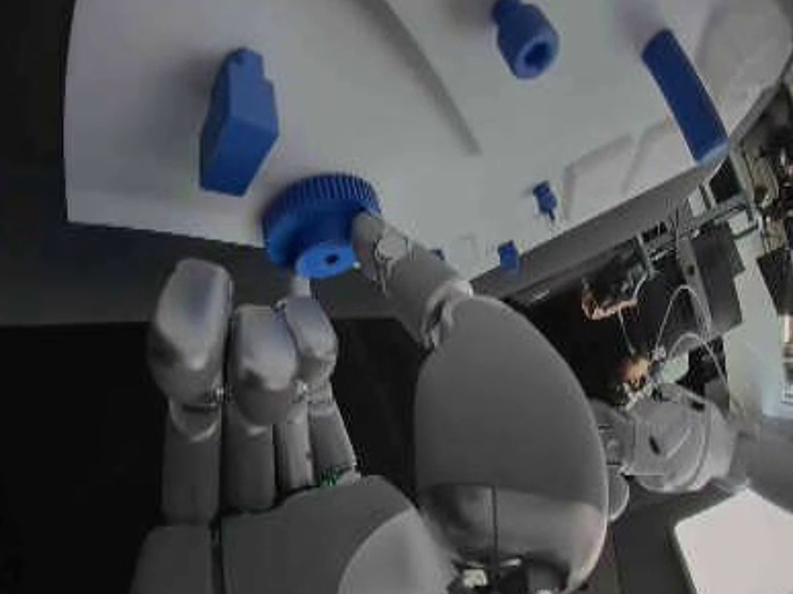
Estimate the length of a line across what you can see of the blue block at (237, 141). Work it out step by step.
Physical size ≈ 3.1 cm
Endpoints: (224, 192), (260, 55)
Size in the image = sqrt((260 - 224)^2 + (192 - 55)^2) = 142 px
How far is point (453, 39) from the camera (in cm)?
6.1
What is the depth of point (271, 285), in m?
0.210
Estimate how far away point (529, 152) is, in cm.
12.4
